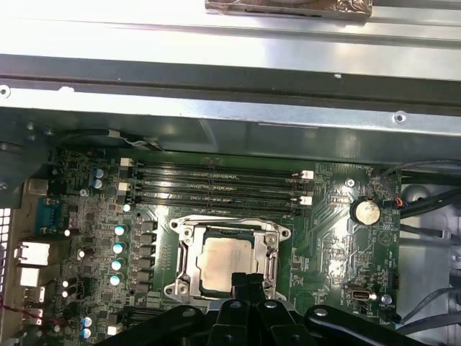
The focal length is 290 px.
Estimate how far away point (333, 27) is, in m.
0.276
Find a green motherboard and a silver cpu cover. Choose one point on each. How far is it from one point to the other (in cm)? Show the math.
Green motherboard: at (336, 259), depth ≈ 23.9 cm
Silver cpu cover: at (218, 246), depth ≈ 23.4 cm
Difference across the image ≈ 10.0 cm
Depth difference = 23.9 − 23.4 = 0.5 cm
Straight-line distance = √(difference across the image² + depth difference²) = √(10.0² + 0.5²) = 10.0 cm
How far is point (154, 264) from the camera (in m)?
0.243
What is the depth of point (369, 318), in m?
0.235
